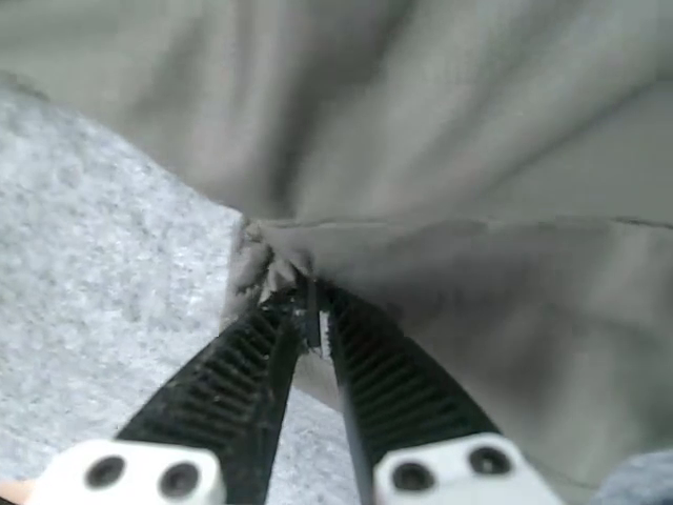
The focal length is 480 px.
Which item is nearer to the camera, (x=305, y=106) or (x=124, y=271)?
(x=305, y=106)

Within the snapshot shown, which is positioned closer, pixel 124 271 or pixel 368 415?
pixel 368 415

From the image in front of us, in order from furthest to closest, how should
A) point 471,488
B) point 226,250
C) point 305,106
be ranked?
point 226,250 → point 305,106 → point 471,488

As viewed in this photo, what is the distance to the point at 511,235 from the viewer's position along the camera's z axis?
105mm

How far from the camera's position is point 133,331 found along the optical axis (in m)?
0.13

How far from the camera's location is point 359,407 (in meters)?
0.09

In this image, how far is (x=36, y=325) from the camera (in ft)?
0.45

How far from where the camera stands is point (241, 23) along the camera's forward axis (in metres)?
0.09

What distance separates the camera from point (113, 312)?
13.0cm

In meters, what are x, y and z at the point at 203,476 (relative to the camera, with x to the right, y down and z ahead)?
(-0.019, 0.035, 0.073)

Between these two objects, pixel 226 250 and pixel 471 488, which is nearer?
pixel 471 488

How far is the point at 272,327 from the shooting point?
4.47 inches

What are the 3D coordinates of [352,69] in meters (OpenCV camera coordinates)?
(0.004, -0.033, 0.090)

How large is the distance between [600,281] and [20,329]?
0.503 ft

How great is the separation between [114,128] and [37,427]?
12.3 centimetres

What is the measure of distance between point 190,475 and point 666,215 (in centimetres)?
10.0

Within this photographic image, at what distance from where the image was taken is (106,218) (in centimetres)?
11.3

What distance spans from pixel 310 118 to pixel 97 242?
6.2 cm

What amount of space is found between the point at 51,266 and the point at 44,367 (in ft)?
0.14

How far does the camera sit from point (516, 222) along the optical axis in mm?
103

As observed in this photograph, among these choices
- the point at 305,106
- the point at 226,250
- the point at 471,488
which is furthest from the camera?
the point at 226,250

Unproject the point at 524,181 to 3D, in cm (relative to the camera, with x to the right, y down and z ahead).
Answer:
(3.9, -1.3, 9.7)

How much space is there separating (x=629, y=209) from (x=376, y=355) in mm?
59
